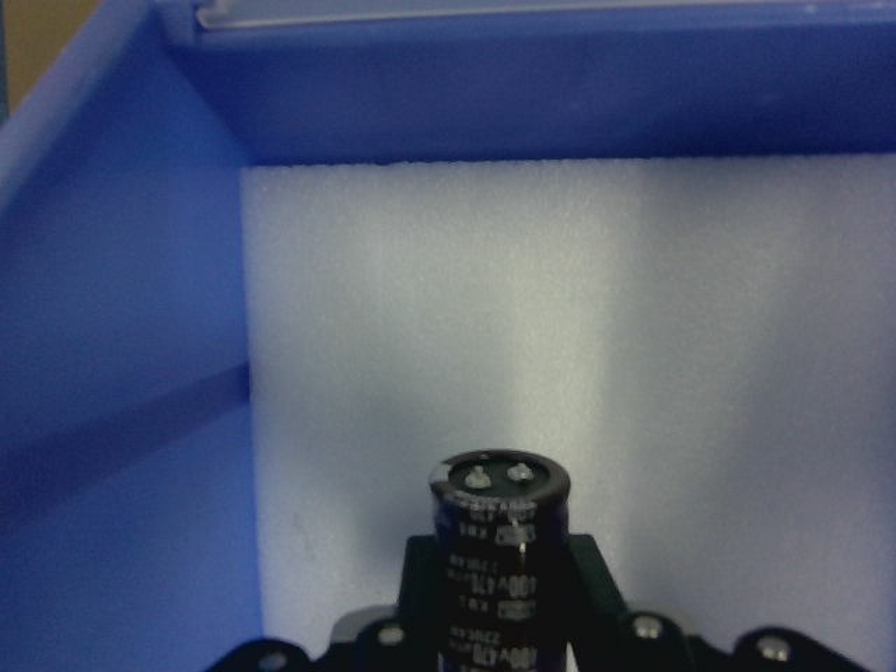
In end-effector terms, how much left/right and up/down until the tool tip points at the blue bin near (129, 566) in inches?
left 3.3, up 0.4
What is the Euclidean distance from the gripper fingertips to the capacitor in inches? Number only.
1.4
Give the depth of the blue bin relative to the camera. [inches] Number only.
5.6
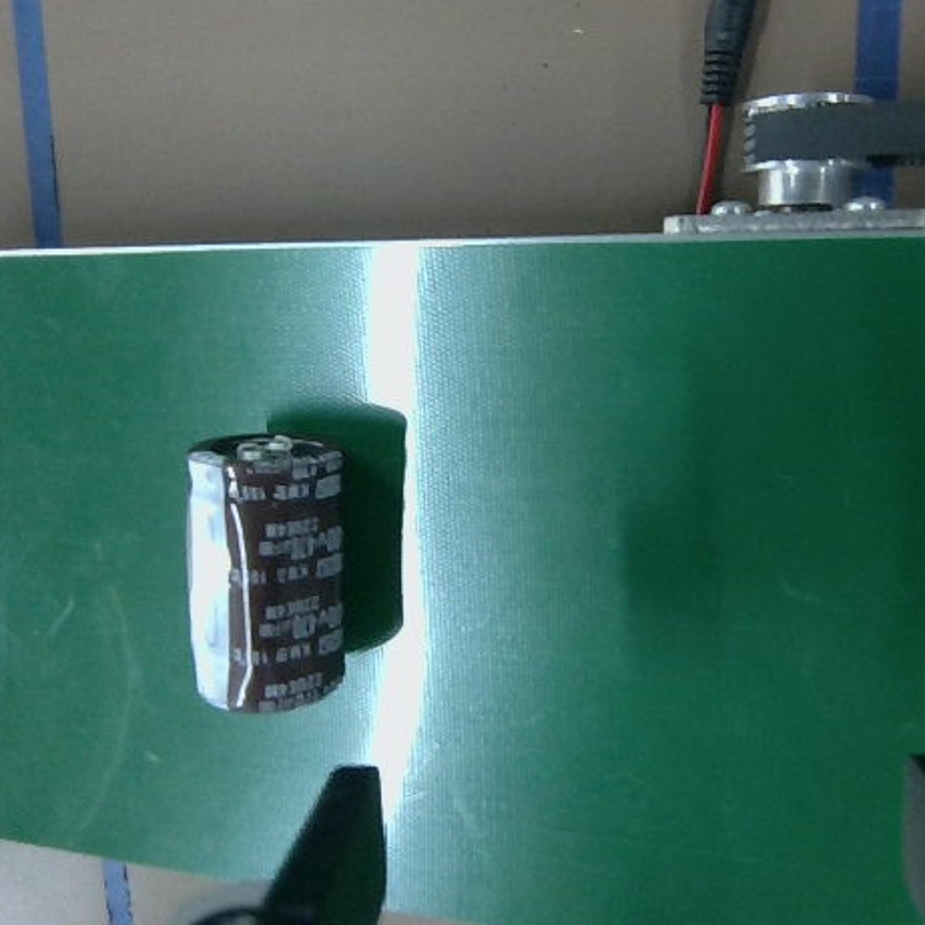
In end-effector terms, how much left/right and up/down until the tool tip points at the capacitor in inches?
left 2.9, up 1.3
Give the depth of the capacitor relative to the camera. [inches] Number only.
7.3
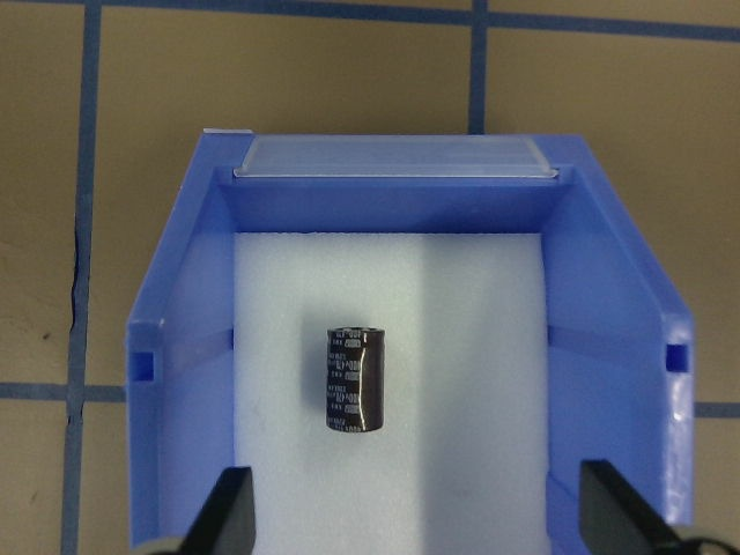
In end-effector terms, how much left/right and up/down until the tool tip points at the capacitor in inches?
left 0.8, up 0.3
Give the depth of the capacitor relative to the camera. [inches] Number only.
10.8
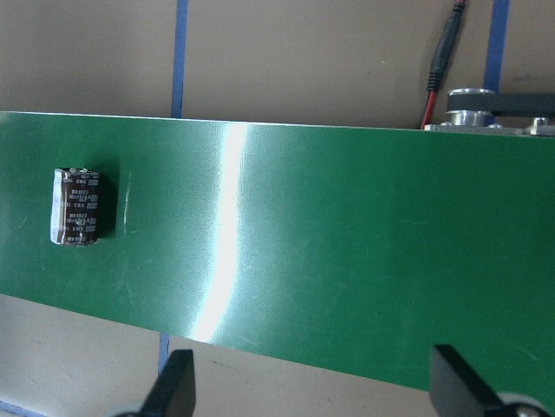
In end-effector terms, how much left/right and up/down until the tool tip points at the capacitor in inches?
left 6.1, up 1.6
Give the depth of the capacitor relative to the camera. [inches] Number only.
10.9
